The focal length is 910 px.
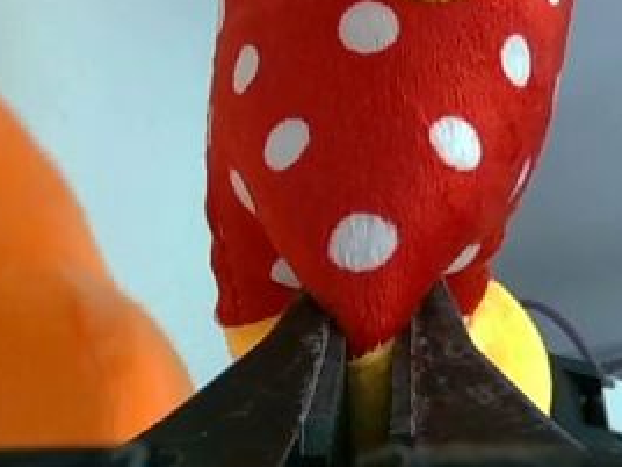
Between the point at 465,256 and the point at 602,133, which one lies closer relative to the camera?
the point at 465,256

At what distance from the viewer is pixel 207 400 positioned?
0.303ft

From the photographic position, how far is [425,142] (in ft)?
0.383

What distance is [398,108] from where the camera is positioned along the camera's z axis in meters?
0.117

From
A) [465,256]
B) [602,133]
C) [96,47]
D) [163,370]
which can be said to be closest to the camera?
[465,256]

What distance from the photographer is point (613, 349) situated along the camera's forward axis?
87.9 cm

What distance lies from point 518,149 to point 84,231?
172 mm

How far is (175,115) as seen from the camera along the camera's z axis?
0.497 meters

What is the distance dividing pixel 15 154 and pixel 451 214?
7.09 inches

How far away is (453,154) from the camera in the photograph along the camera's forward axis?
11.8 centimetres

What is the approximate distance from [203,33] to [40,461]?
54.3 centimetres

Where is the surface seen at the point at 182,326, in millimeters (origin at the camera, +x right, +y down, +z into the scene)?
(-59, 43, 439)

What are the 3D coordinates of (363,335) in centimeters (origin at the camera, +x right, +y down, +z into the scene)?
(0.7, 1.3, 11.5)

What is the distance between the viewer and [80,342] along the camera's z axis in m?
0.219

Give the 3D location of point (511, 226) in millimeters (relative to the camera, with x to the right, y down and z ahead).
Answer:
(187, -7, 829)

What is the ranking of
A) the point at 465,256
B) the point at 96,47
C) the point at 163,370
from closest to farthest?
1. the point at 465,256
2. the point at 163,370
3. the point at 96,47

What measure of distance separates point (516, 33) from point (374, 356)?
4.9 cm

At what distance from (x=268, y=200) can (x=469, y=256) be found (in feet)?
0.095

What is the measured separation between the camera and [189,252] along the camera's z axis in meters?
0.467

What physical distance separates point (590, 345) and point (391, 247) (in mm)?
834

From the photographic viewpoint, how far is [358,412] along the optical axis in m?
0.111

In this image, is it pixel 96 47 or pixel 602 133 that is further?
pixel 602 133
